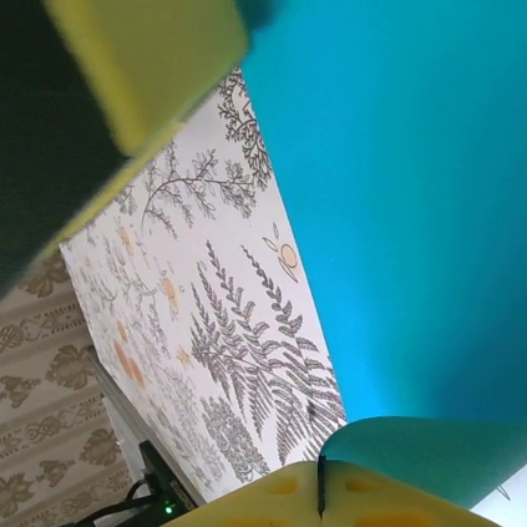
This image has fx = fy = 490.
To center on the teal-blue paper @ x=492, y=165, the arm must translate right.
